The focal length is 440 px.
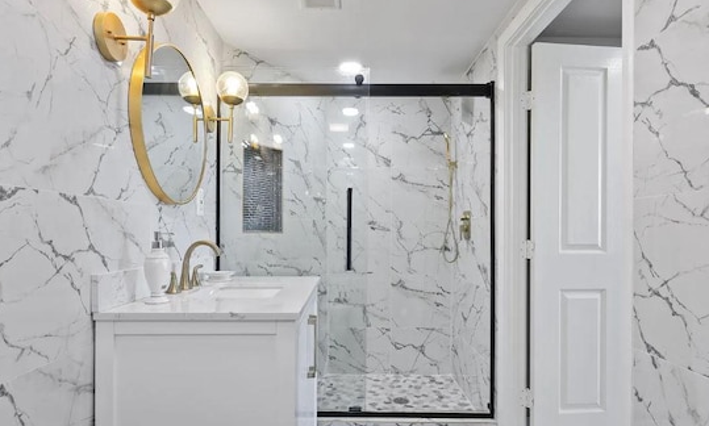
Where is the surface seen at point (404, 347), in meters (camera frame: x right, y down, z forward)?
(0.39, 1.05, 3.37)

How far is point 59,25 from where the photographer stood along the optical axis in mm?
1189

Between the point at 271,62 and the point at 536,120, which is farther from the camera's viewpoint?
the point at 271,62

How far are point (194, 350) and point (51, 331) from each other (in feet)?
1.20

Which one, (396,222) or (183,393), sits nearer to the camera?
(183,393)

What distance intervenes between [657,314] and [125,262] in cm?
162

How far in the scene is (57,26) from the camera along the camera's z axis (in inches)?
46.4

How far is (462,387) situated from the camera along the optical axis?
302 centimetres

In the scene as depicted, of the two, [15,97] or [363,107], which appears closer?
[15,97]

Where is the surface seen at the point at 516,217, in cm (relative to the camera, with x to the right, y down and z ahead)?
(84, 3, 225)

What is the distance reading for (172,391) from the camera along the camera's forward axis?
4.32 ft

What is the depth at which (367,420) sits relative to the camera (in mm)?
2319

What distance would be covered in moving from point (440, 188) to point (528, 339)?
57.4 inches

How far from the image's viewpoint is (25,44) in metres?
1.06

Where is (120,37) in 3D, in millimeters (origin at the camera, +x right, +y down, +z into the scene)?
(-742, -556, 1432)

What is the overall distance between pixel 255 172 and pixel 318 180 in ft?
1.22

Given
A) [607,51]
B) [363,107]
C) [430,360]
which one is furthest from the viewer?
[430,360]

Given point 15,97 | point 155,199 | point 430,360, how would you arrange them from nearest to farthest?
point 15,97, point 155,199, point 430,360

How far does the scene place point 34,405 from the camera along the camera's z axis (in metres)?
1.08

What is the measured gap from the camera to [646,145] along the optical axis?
1.16 metres

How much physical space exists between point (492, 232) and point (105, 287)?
1898 mm

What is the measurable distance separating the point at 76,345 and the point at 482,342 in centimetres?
213

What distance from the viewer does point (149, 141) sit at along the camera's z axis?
1678 mm
